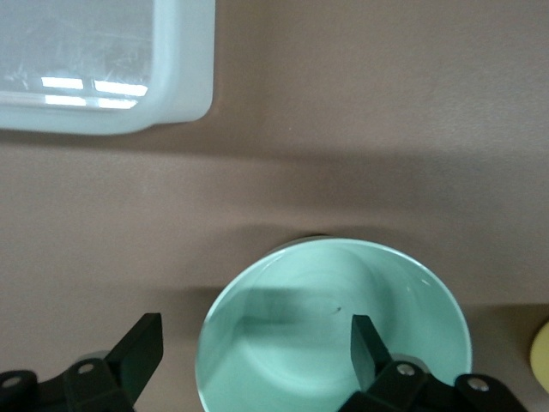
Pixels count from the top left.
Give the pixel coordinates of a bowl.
(292, 336)

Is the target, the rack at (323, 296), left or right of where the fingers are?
I don't see any rack in this image.

